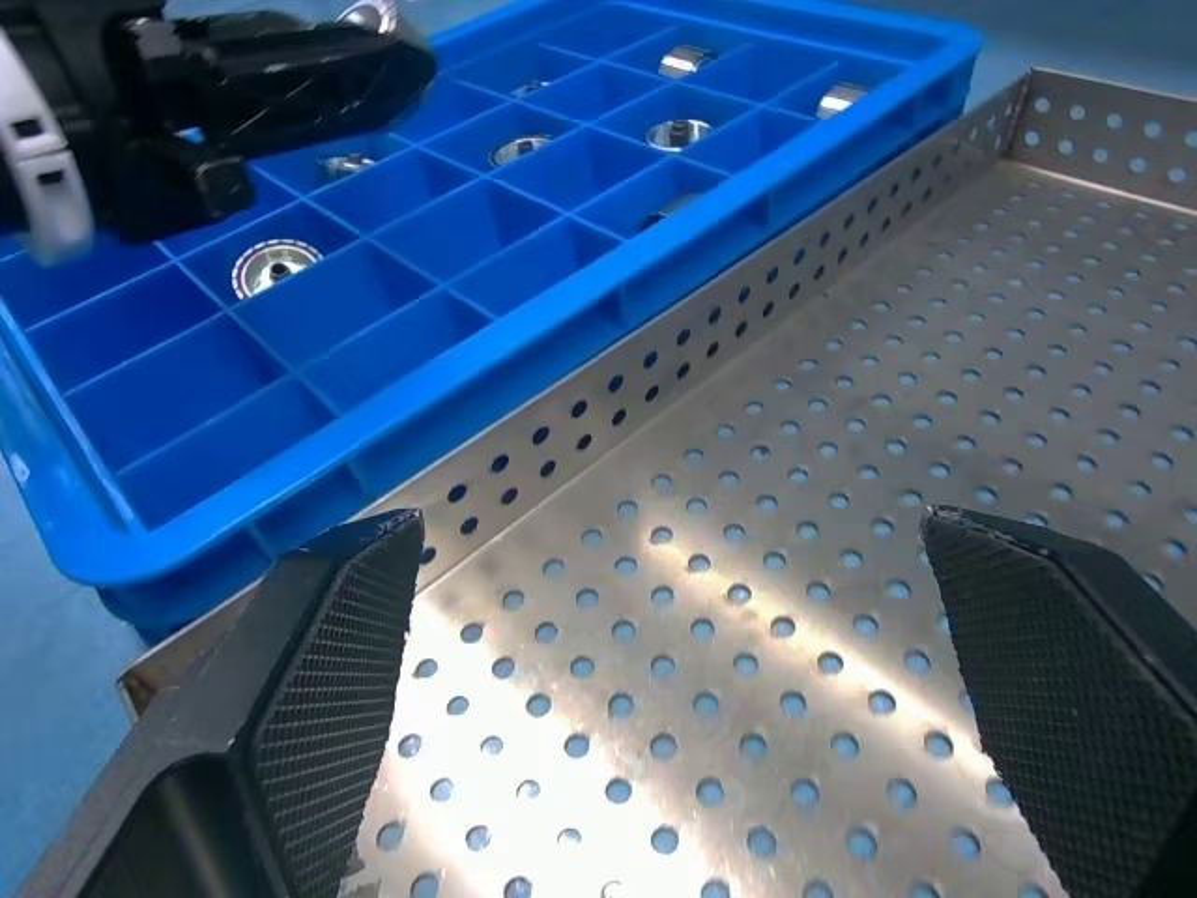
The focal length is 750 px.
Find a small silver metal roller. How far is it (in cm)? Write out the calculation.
Location: (268, 262)
Endpoints: (233, 281), (308, 243)
Apparent size = √((308 - 233)² + (281 - 243)²) = 84 px
Actual size ≈ 3.3 cm
Depth = focal length × actual size / apparent size = 750 × 3.3 / 84 = 29.5 cm
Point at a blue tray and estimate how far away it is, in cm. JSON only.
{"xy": [472, 279], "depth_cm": 28.1}
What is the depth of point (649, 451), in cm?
26.1
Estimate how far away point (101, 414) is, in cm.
24.5
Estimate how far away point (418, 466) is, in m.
0.213
